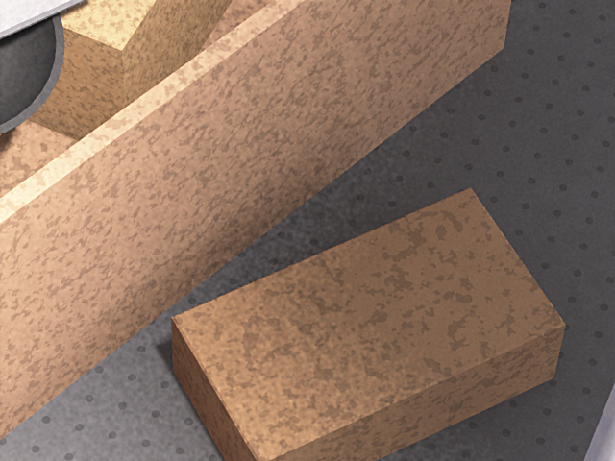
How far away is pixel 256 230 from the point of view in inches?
34.13

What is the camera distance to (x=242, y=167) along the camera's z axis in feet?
2.71

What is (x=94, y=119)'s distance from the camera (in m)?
0.87

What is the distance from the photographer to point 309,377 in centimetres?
79.9

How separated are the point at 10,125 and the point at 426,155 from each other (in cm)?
16.9

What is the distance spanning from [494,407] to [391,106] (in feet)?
0.40

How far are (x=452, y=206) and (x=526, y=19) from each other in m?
0.12

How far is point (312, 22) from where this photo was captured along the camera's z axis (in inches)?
31.31

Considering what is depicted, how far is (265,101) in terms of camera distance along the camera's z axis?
31.77 inches

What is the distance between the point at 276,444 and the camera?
2.573ft

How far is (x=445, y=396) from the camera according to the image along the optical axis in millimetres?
811

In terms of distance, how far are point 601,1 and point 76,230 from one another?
27.0cm

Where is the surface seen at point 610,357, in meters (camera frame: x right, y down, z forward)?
(0.106, 0.045, 0.850)

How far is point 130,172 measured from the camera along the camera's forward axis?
0.77 metres

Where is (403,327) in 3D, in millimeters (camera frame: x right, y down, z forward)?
(32, 33, 811)

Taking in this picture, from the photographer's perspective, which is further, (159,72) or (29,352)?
(159,72)

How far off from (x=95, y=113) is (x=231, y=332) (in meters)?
0.11

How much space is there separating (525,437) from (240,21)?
0.670 ft

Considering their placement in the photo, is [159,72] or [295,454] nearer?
[295,454]

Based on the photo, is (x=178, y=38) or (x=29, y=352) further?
(x=178, y=38)

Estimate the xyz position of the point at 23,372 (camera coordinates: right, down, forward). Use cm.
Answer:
(-9.4, 4.7, 80.4)
